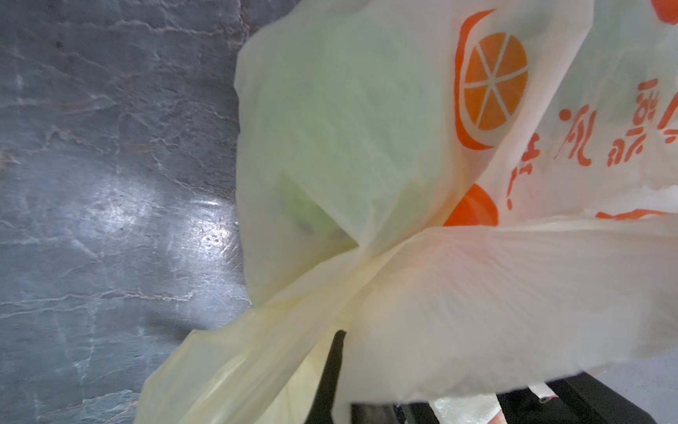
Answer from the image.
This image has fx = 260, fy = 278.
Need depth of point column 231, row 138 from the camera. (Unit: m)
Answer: I'd estimate 0.113 metres.
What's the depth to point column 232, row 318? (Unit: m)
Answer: It's 0.154 metres away.
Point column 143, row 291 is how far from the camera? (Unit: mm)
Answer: That's 128 millimetres.
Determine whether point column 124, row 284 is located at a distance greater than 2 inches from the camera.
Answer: yes
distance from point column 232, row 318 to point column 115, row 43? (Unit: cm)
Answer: It's about 12.7 centimetres.
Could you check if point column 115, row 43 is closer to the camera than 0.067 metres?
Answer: no
